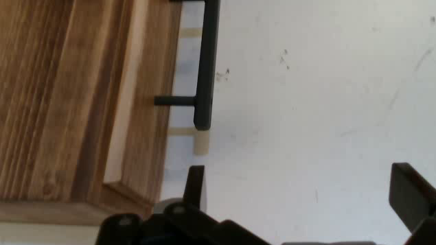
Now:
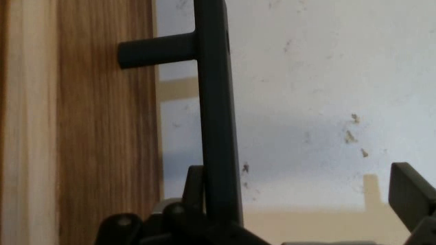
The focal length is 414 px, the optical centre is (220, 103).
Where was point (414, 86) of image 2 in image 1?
[318, 39]
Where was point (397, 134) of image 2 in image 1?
[307, 60]
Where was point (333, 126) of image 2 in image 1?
[275, 55]
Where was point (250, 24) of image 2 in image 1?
[240, 4]
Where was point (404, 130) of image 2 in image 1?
[310, 59]
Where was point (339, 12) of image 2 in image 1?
[287, 3]
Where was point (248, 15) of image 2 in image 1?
[239, 0]
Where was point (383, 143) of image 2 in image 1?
[299, 64]
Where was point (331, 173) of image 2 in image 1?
[271, 77]
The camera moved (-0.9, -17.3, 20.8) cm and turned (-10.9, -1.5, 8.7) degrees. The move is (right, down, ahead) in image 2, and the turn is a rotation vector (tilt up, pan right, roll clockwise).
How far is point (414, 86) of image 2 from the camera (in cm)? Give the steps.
Same point in image 1: (318, 39)
Lens distortion: small
With the camera's turn undone = (318, 39) rotated by (10.9, 1.5, -8.7) degrees = (317, -62)
Parallax in y = -62 - 86 = -148 px
Pixels from centre = -62 - 103 = -165 px
Depth = (focal length * move down - pixels from centre * move ahead) / parallax = (414 * (-17.3) - (-165) * 20.8) / (-148) = (-7162.2 - (-3432)) / (-148) = -3730.2 / (-148) = 25.2 cm
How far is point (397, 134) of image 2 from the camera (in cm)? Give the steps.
Same point in image 1: (307, 60)
Lens distortion: small
With the camera's turn undone = (307, 60) rotated by (10.9, 1.5, -8.7) degrees = (308, -37)
Parallax in y = -37 - 134 = -171 px
Pixels from centre = -37 - 103 = -140 px
Depth = (focal length * move down - pixels from centre * move ahead) / parallax = (414 * (-17.3) - (-140) * 20.8) / (-171) = (-7162.2 - (-2912)) / (-171) = -4250.2 / (-171) = 24.9 cm
